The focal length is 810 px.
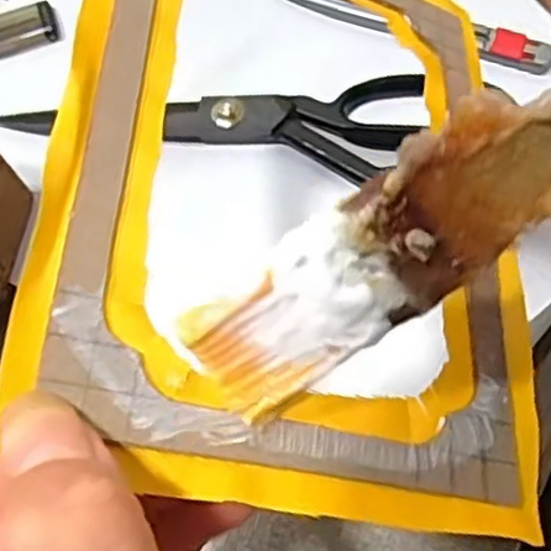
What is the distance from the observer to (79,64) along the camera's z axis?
167 mm

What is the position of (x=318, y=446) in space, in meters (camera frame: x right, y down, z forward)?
(0.008, 0.031, 0.152)

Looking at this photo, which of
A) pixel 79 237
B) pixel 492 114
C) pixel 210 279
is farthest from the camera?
pixel 210 279

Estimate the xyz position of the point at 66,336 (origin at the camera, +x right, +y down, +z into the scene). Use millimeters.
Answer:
(-37, 11, 143)

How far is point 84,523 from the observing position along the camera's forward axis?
109 millimetres

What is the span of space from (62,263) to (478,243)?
74mm

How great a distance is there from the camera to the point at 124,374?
14.4 centimetres

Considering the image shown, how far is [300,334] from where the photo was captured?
0.464 ft

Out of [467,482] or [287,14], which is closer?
[467,482]

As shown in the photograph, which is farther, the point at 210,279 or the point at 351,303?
the point at 210,279

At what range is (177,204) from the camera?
1.305ft

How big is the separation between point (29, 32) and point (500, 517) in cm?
35.0

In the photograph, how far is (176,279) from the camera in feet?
1.300

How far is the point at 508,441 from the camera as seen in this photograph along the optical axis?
0.560 feet

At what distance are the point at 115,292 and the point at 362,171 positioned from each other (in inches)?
9.53

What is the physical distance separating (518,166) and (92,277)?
77mm

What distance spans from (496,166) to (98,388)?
0.251 feet

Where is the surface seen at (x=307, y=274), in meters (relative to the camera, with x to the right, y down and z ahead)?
(0.005, 0.000, 0.136)

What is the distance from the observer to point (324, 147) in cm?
38.1

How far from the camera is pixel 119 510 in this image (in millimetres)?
112

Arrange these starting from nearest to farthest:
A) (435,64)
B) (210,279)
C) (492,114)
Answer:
(492,114) < (435,64) < (210,279)

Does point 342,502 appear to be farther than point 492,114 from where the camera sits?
Yes

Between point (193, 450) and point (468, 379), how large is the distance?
0.207ft
